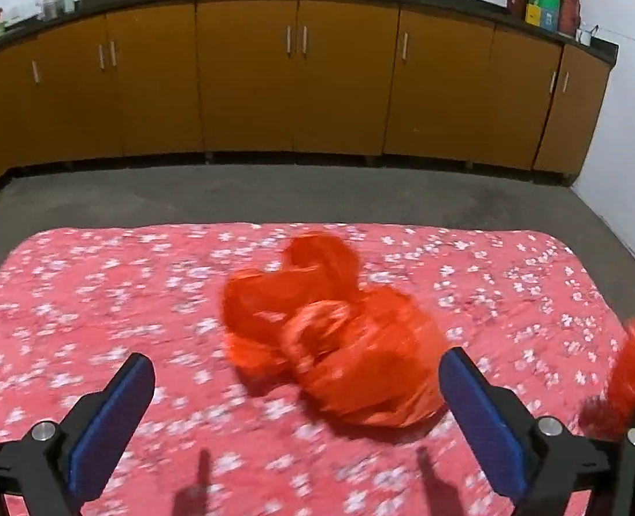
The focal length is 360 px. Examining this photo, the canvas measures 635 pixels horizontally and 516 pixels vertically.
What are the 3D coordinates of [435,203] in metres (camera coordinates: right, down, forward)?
(0.457, -0.210, 1.317)

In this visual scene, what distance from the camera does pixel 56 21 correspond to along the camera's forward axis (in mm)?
920

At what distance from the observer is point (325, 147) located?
143.4cm

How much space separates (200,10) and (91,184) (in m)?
0.876

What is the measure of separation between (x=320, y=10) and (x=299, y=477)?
135.8 centimetres

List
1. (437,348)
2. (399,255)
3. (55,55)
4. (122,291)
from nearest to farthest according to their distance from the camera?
(437,348) < (122,291) < (399,255) < (55,55)

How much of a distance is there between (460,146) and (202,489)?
159.5cm

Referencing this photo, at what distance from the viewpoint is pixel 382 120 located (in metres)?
1.362

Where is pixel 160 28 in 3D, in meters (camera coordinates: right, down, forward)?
(-0.582, -0.872, 1.044)

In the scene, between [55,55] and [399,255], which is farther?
[55,55]

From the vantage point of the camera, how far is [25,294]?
0.204 meters

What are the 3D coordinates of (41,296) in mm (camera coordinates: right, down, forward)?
(-204, 30, 206)

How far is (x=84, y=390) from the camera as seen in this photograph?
15.8 cm

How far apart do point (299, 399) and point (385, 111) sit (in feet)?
4.496

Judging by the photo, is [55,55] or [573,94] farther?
[573,94]

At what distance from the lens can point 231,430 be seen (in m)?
0.155

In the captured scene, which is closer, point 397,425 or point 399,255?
point 397,425

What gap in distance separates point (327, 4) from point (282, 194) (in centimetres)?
74.5

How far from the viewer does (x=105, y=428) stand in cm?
7.0

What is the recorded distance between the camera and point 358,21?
43.23 inches

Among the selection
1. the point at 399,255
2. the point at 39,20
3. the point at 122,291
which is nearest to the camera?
the point at 122,291

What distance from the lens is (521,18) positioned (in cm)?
134.2

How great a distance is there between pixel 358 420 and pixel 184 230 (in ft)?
0.663
